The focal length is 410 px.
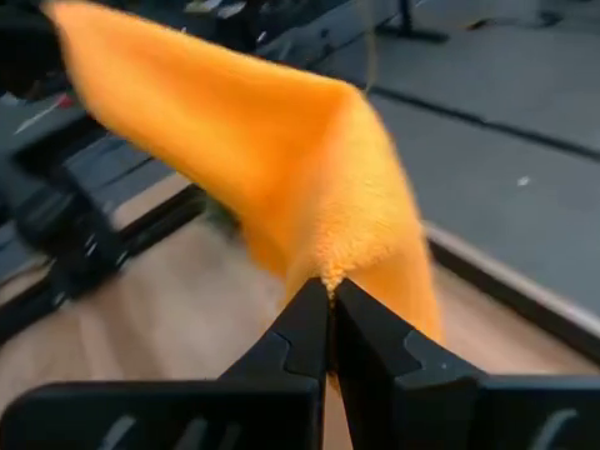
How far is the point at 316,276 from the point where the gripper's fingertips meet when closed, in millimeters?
7

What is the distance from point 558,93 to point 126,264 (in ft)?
8.00

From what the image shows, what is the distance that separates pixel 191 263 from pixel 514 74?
258.9 centimetres

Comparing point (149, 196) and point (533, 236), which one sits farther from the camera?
point (533, 236)

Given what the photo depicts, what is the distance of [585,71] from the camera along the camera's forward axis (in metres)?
2.30

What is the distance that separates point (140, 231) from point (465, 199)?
5.111 ft

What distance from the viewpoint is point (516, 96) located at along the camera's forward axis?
2318mm

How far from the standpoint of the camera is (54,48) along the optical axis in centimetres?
25.3

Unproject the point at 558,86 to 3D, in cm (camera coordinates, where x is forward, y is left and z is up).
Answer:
(226.5, -143.7, 77.0)

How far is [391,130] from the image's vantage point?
8.104 feet

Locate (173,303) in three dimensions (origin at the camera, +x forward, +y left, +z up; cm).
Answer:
(56.5, 17.9, -11.0)

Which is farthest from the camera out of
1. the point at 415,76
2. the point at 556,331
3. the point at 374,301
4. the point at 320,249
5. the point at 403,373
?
the point at 415,76

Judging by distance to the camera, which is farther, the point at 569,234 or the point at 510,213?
the point at 510,213

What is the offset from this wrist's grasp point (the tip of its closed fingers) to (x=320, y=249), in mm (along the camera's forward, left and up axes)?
(8, 3, 12)

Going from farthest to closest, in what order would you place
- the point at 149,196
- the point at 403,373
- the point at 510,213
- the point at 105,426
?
1. the point at 510,213
2. the point at 149,196
3. the point at 403,373
4. the point at 105,426

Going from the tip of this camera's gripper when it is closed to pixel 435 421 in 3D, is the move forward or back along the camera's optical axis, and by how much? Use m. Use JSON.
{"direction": "back", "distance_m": 0.064}

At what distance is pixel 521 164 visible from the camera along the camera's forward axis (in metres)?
1.91

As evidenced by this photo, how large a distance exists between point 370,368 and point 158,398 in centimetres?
4.2

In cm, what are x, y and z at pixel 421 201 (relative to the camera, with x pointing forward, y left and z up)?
(193.9, -57.9, 11.0)

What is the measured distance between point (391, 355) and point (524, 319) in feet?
1.33

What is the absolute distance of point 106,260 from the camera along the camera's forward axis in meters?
0.64

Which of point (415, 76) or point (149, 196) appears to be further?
point (415, 76)

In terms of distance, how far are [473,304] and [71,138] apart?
887 mm

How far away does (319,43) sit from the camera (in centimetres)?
381.4

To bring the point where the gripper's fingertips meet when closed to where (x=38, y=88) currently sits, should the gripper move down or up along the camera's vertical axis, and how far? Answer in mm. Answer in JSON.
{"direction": "up", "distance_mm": 111}

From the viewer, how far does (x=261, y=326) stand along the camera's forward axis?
19.37 inches

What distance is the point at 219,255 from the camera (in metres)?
0.61
